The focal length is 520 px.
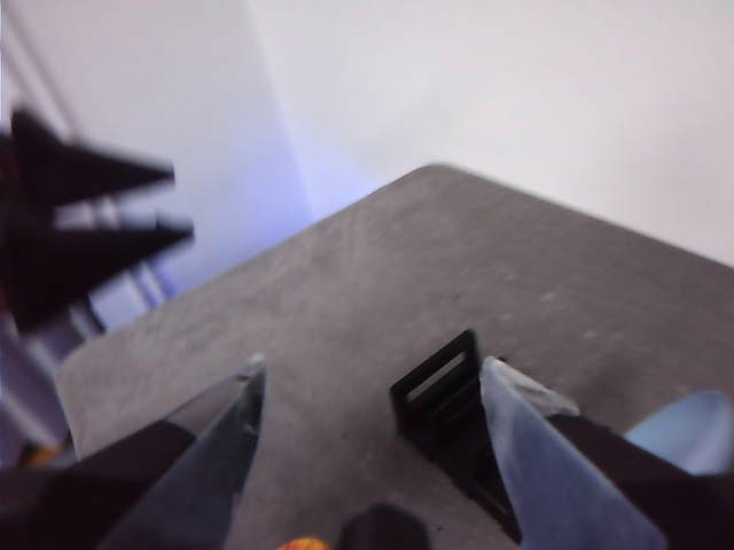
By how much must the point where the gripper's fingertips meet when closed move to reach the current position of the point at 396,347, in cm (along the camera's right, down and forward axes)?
(2.6, 7.1, 53.4)

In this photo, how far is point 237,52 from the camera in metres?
1.30

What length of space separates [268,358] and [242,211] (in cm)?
91.1

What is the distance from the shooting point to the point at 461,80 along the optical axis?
89.8cm

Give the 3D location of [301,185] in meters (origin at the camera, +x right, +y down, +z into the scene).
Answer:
(-0.231, -0.272, 1.587)

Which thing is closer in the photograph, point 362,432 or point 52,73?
point 362,432

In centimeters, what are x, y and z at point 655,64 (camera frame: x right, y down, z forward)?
(34.3, -25.7, 63.8)

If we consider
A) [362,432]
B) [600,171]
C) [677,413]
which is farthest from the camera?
[600,171]

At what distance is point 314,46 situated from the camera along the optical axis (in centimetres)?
117.3

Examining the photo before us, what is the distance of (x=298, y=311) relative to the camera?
752mm

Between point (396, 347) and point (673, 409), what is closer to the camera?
point (673, 409)

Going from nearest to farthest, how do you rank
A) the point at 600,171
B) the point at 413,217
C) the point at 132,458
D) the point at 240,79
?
the point at 132,458 < the point at 600,171 < the point at 413,217 < the point at 240,79

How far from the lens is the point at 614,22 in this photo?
2.134 feet

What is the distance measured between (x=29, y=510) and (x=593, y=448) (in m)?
0.08

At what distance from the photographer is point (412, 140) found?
42.91 inches

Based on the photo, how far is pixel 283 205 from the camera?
5.199 feet

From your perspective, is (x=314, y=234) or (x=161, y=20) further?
(x=161, y=20)

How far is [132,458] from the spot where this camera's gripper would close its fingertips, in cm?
6.5

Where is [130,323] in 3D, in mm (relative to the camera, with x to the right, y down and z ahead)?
(-373, 76, 786)

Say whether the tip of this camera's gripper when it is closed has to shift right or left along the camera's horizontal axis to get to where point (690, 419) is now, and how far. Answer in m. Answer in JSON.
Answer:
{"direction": "right", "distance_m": 0.214}

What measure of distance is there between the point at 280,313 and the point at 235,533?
1.028 feet

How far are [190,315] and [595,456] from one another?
76.5 cm

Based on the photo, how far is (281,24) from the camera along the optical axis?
1233mm

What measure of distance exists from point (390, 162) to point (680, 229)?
640mm

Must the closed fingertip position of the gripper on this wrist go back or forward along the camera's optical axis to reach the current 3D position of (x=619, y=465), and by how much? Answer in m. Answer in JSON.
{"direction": "back", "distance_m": 0.052}

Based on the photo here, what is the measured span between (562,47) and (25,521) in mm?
806

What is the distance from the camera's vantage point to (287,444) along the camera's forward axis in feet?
1.90
